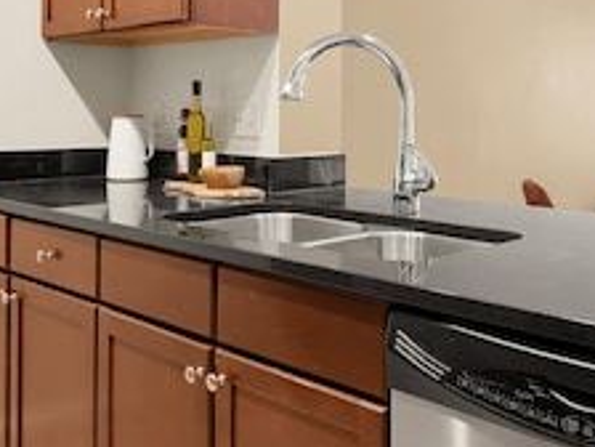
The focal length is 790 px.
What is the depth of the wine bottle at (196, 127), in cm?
251.2
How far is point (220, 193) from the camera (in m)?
2.229
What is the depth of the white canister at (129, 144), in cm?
261.5
